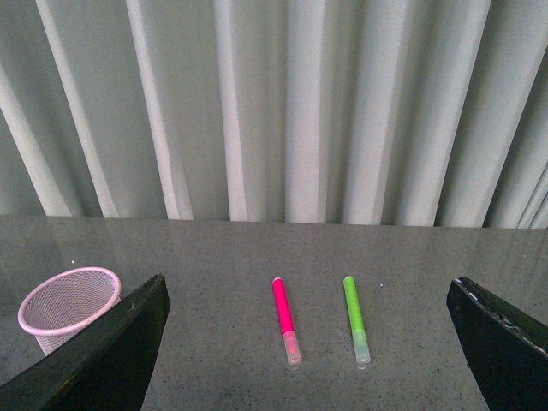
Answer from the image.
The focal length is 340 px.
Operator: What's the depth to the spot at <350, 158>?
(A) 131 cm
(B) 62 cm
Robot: B
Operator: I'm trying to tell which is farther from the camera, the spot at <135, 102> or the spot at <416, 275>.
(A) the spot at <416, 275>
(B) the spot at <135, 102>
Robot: B
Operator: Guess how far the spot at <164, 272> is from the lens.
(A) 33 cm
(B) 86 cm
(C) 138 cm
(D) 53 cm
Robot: D
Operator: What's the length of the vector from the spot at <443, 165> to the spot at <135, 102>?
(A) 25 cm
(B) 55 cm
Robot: B
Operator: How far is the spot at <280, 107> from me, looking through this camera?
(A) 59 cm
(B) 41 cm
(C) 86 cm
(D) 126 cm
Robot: A
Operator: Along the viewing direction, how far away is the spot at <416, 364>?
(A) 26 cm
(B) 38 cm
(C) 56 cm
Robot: B
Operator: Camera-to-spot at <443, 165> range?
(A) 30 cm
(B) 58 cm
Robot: B
